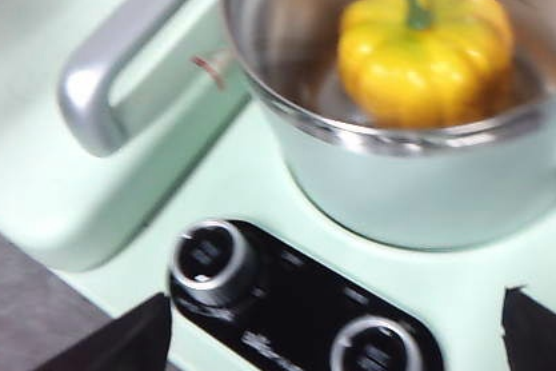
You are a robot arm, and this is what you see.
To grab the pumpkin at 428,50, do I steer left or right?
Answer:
right
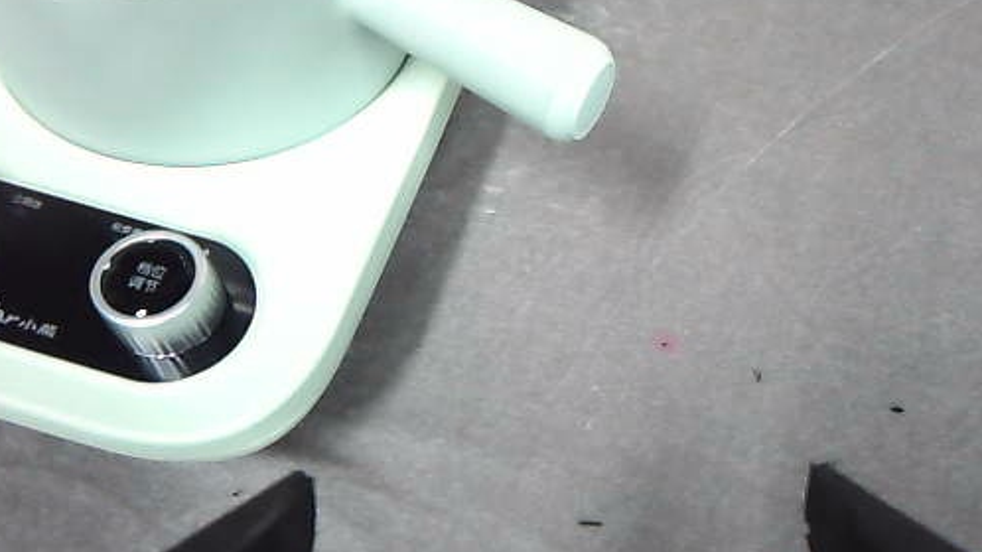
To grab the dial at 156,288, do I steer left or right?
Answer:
left
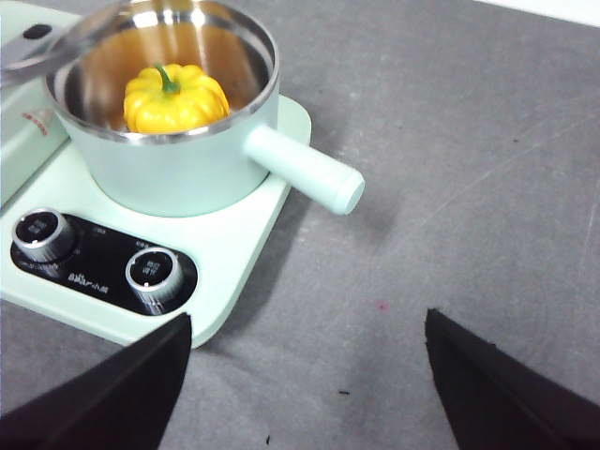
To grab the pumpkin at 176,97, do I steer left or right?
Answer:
left
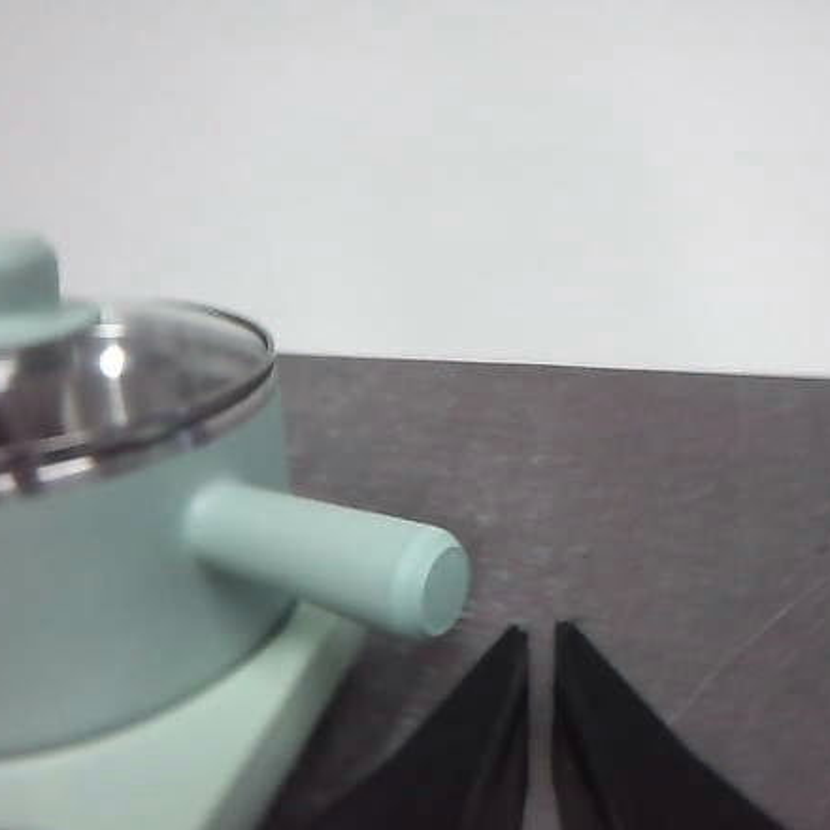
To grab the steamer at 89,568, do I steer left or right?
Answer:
left
